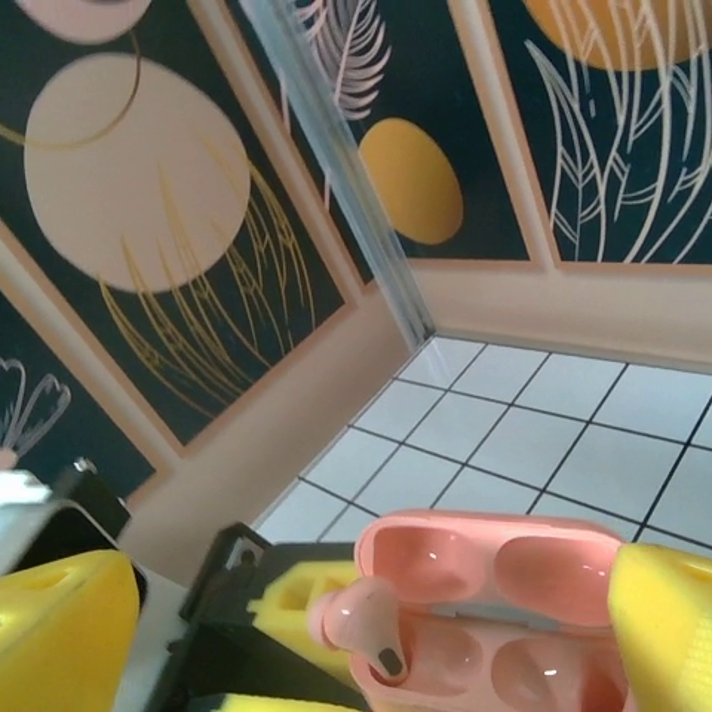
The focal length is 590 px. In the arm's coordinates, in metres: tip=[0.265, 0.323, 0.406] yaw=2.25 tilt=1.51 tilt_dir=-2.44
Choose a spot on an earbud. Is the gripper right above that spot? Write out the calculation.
Earbud: pixel (367, 625)
Going straight down, the gripper lands at: (460, 710)
Error right in the picture ≈ -0.012 m
Error up in the picture ≈ 0.012 m
Picture right, in the arm's axes = (cos(yaw), sin(yaw)) = (cos(2.25), sin(2.25)) = (-0.628, 0.778)
Picture up, in the arm's axes = (-sin(yaw), cos(yaw)) = (-0.778, -0.628)
Move = error right * picture right + error up * picture up = -0.012 * (-0.628, 0.778) + 0.012 * (-0.778, -0.628) = (-0.002, -0.017) m
New position = tip + move = (0.265, 0.323) + (-0.002, -0.017) = (0.263, 0.306) m
Length of the move = sqrt((-0.002)^2 + (-0.017)^2) = 0.017 m
Lined up (within 0.02 m)? 0.017 < 0.02, so yes
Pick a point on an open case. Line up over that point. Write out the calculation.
Open case: pixel (484, 648)
Going straight down, the gripper lands at: (460, 710)
Error right in the picture ≈ 0.007 m
Error up in the picture ≈ 0.010 m
Picture right, in the arm's axes = (cos(yaw), sin(yaw)) = (cos(2.25), sin(2.25)) = (-0.628, 0.778)
Picture up, in the arm's axes = (-sin(yaw), cos(yaw)) = (-0.778, -0.628)
Move = error right * picture right + error up * picture up = 0.007 * (-0.628, 0.778) + 0.010 * (-0.778, -0.628) = (-0.012, -0.001) m
New position = tip + move = (0.265, 0.323) + (-0.012, -0.001) = (0.253, 0.322) m
Length of the move = sqrt((-0.012)^2 + (-0.001)^2) = 0.012 m
Lined up before the move (within 0.02 m)? 0.012 < 0.02, so yes
